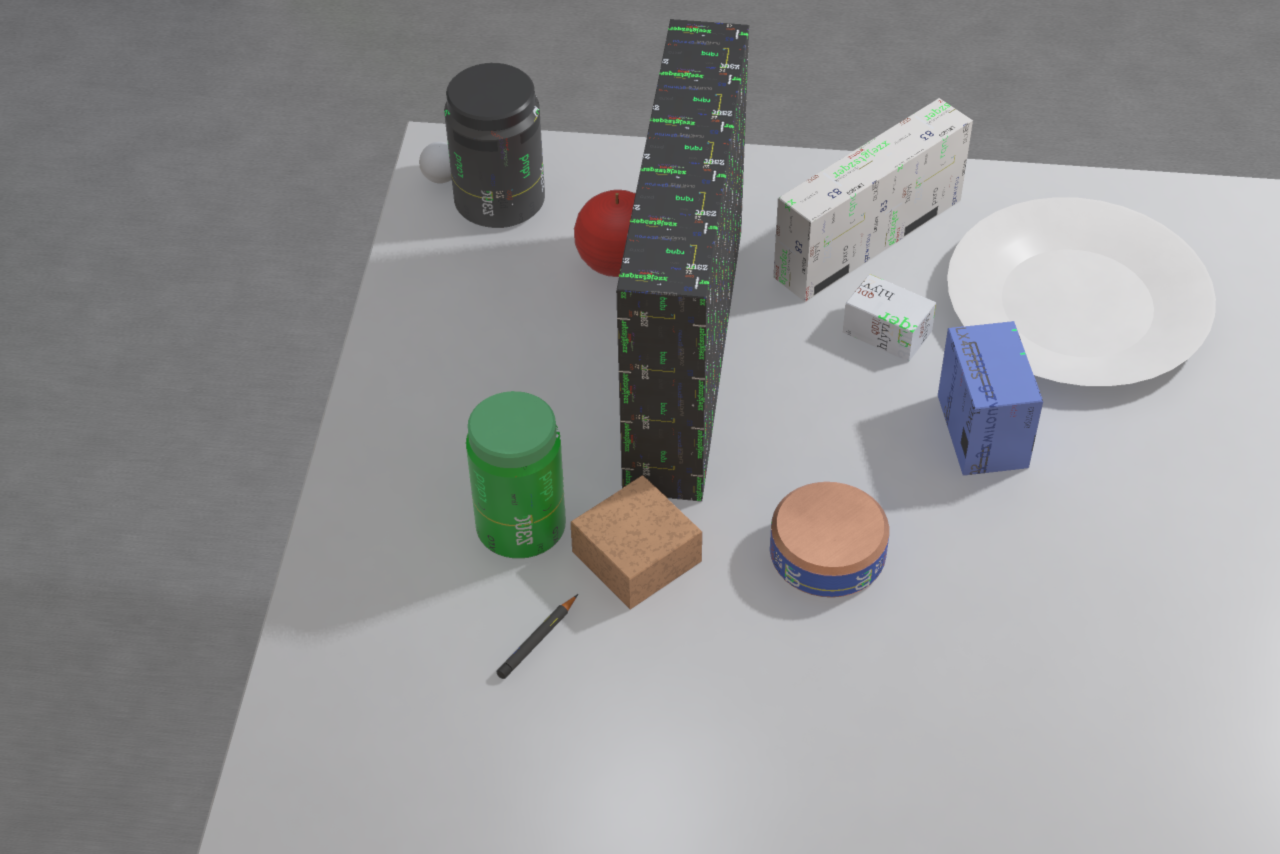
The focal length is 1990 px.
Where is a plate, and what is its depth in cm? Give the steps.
Position in the image: (1085, 289)
Endpoints: (948, 272), (1214, 310)
Apparent span = √((1214 − 948)² + (310 − 272)²) = 269 px
Physical span ≈ 21.2 cm
Distance = focal length × physical span / apparent span = 1990 × 21.2 / 269 = 156.8 cm
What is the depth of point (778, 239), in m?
1.600
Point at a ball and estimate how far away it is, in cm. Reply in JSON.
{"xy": [436, 162], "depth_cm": 169.0}
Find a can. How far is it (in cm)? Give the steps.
Position in the image: (829, 539)
Endpoints: (770, 540), (888, 540)
Apparent span = 888 − 770 = 118 px
Physical span ≈ 8.4 cm
Distance = focal length × physical span / apparent span = 1990 × 8.4 / 118 = 141.7 cm
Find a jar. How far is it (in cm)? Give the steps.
Position in the image: (516, 474)
Endpoints: (470, 478), (562, 471)
Apparent span = √((562 − 470)² + (478 − 471)²) = 92 px
Physical span ≈ 6.4 cm
Distance = focal length × physical span / apparent span = 1990 × 6.4 / 92 = 138.4 cm
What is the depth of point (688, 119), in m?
1.437
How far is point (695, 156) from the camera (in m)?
1.411
